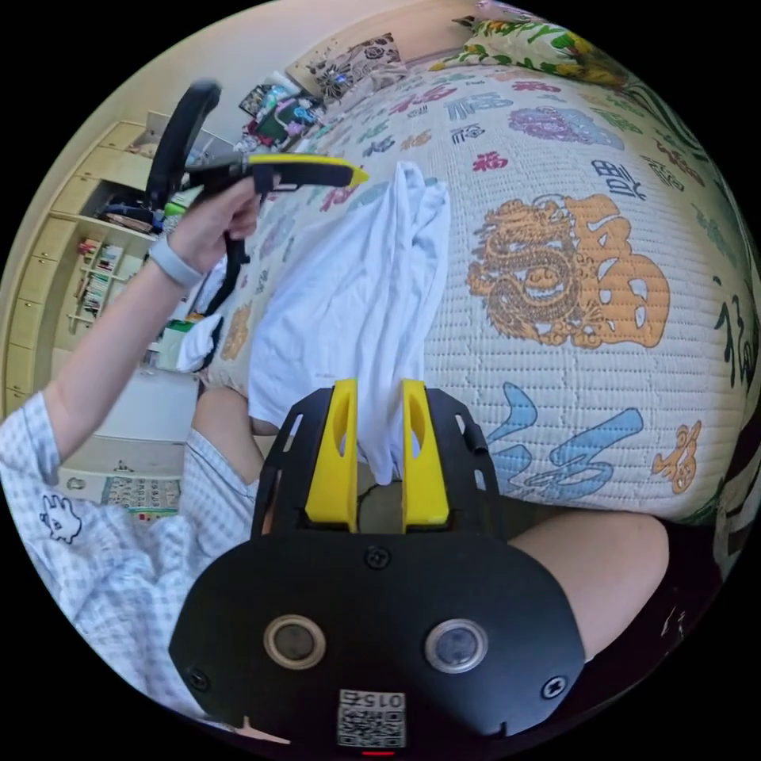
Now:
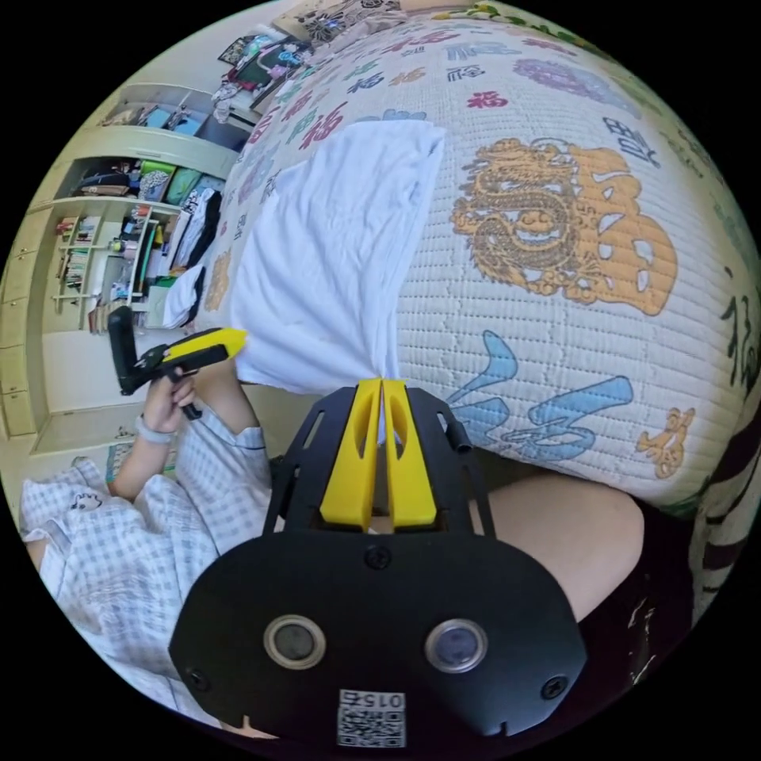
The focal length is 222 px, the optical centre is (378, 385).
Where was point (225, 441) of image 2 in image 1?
[236, 490]
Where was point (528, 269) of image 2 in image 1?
[539, 323]
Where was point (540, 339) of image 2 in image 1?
[555, 386]
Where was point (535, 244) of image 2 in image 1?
[543, 299]
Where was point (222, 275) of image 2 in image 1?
[241, 326]
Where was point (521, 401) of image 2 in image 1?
[542, 445]
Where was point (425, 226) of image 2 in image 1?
[444, 289]
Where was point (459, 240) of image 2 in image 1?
[475, 301]
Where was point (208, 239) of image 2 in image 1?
[227, 290]
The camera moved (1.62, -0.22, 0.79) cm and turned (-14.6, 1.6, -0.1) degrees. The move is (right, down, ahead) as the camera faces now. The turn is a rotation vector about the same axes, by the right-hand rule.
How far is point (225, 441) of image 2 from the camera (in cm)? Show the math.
In image 1: (236, 490)
Lens distortion: too large to triangulate
Depth ≈ 33.7 cm
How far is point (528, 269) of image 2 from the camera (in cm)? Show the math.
In image 1: (539, 323)
Lens distortion: too large to triangulate
Depth ≈ 11.4 cm
